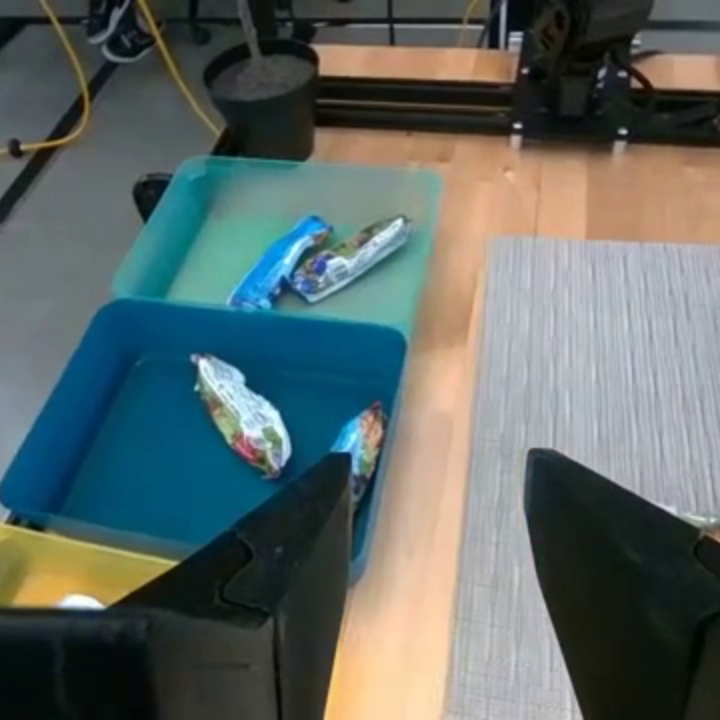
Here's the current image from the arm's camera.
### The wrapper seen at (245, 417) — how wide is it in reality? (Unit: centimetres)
3.9 cm

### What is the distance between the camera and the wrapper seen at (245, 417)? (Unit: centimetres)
49.6 cm

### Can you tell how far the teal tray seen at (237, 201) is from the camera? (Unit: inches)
26.1 in

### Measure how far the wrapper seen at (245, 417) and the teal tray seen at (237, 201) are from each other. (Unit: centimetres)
26.9 cm

